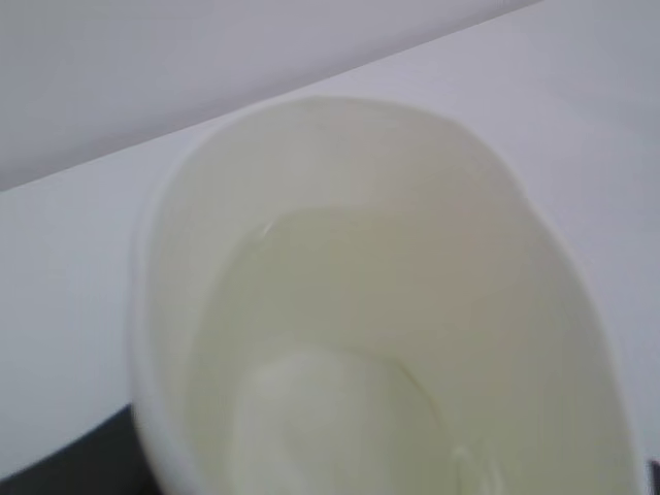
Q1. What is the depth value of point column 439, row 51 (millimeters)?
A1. 457 mm

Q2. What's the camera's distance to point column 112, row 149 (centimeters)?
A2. 33.4 cm

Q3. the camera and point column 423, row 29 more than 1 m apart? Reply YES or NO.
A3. NO

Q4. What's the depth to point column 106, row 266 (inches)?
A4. 9.5 in

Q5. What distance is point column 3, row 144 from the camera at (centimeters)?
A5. 29.0 cm

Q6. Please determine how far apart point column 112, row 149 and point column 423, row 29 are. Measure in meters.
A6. 0.288 m

